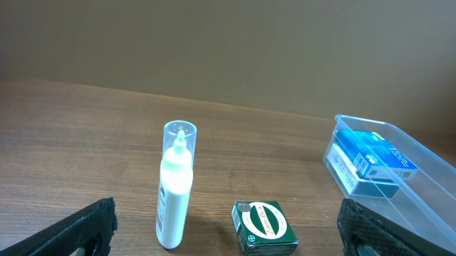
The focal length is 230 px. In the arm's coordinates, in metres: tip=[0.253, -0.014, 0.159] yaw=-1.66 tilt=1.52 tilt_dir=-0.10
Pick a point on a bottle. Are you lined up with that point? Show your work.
Bottle: pixel (179, 136)
Where the gripper would land if lowered vertically: below the picture
Gap right in the picture ≈ -0.034 m
Gap up in the picture ≈ 0.099 m
Picture right, in the arm's axes = (cos(yaw), sin(yaw)) = (cos(-1.66), sin(-1.66)) = (-0.089, -0.996)
Picture up, in the arm's axes = (-sin(yaw), cos(yaw)) = (0.996, -0.089)
Move = gap right × picture right + gap up × picture up = -0.034 × (-0.089, -0.996) + 0.099 × (0.996, -0.089) = (0.102, 0.025) m
Goal = tip + move = (0.253, -0.014) + (0.102, 0.025) = (0.355, 0.011) m
Distance to move = √(0.102² + 0.025²) = 0.105 m
Lined up (within 0.02 m)? 0.105 ≥ 0.02, so no
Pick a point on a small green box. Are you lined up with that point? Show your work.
Small green box: pixel (266, 237)
Where the gripper would land if lowered vertically: below the picture
Gap right in the picture ≈ 0.074 m
Gap up in the picture ≈ 0.101 m
Picture right, in the arm's axes = (cos(yaw), sin(yaw)) = (cos(-1.66), sin(-1.66)) = (-0.089, -0.996)
Picture up, in the arm's axes = (-sin(yaw), cos(yaw)) = (0.996, -0.089)
Move = gap right × picture right + gap up × picture up = 0.074 × (-0.089, -0.996) + 0.101 × (0.996, -0.089) = (0.094, -0.083) m
Goal = tip + move = (0.253, -0.014) + (0.094, -0.083) = (0.347, -0.097) m
Distance to move = √(0.094² + (-0.083)²) = 0.125 m
Lined up (within 0.02 m)? 0.125 ≥ 0.02, so no
